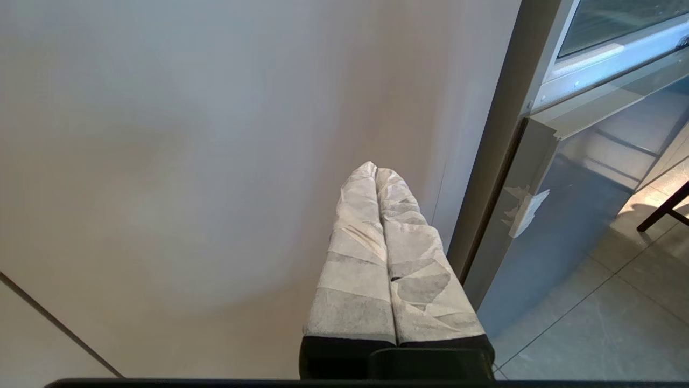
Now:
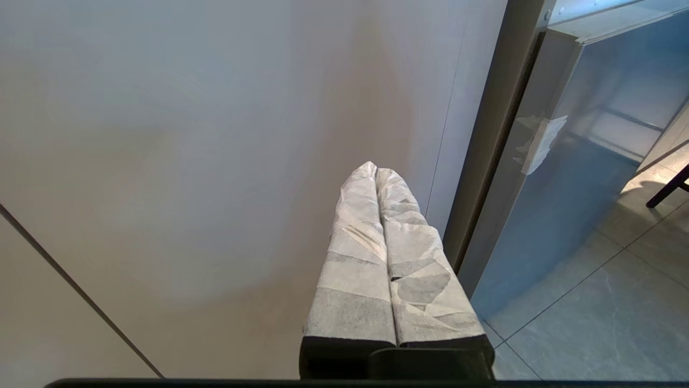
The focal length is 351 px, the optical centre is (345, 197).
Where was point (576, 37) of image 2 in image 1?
[554, 131]
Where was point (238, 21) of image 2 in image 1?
[256, 162]
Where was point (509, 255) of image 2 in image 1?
[500, 297]
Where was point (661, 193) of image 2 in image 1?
[652, 218]
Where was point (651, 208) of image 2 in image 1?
[641, 232]
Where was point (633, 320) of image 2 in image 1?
[621, 347]
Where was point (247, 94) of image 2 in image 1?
[263, 211]
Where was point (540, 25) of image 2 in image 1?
[523, 112]
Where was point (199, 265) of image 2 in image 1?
[218, 339]
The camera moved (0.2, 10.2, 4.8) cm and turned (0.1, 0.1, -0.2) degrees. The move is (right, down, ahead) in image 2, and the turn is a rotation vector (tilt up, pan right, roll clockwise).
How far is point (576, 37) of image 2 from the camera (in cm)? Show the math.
In image 1: (554, 131)
Lens distortion: small
With the camera's turn undone = (554, 131) rotated by (-0.1, -0.1, 0.2) degrees = (553, 132)
Disparity in y = 132 - 37 = 95 px
Pixels from centre = 132 - 197 = -65 px
Depth = (focal length * move down - pixels from centre * move ahead) / disparity = (351 * 10.2 - (-65) * 4.8) / 95 = (3580.2 - (-312)) / 95 = 3892.2 / 95 = 41.0 cm
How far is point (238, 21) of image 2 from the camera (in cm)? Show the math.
In image 1: (256, 162)
Lens distortion: small
With the camera's turn undone = (256, 162) rotated by (-0.1, -0.1, 0.2) degrees = (255, 162)
Disparity in y = 162 - 21 = 141 px
Pixels from centre = 162 - 197 = -35 px
Depth = (focal length * move down - pixels from centre * move ahead) / disparity = (351 * 10.2 - (-35) * 4.8) / 141 = (3580.2 - (-168)) / 141 = 3748.2 / 141 = 26.6 cm
